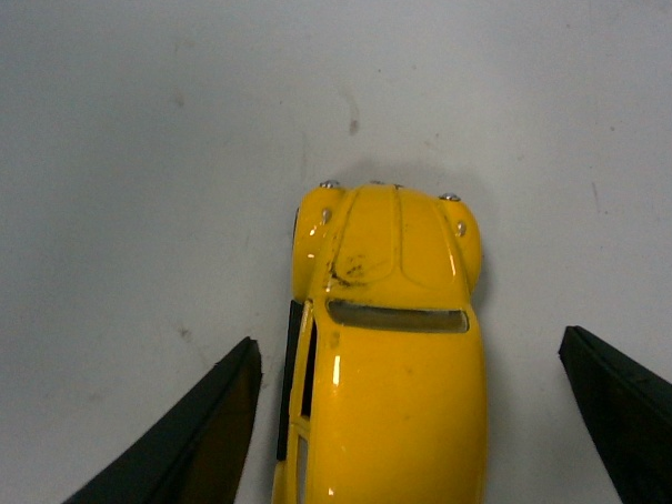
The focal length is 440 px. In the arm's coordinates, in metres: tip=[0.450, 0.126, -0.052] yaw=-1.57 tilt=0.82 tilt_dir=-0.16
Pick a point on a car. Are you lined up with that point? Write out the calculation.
Car: at (383, 421)
Going straight down, the gripper lands at: (390, 342)
Gap right in the image: about -0.006 m
Gap up in the image: about -0.016 m
Image right, in the arm's axes = (cos(yaw), sin(yaw)) = (cos(-1.57), sin(-1.57)) = (0.001, -1.000)
Image up, in the arm's axes = (-sin(yaw), cos(yaw)) = (1.000, 0.001)
Move = gap right * image right + gap up * image up = -0.006 * (0.001, -1.000) + (-0.016) * (1.000, 0.001) = (-0.016, 0.006) m
New position = tip + move = (0.450, 0.126) + (-0.016, 0.006) = (0.434, 0.132) m
Distance to move = sqrt((-0.016)^2 + 0.006^2) = 0.017 m
Lined up (within 0.02 m)? 0.017 < 0.02, so yes
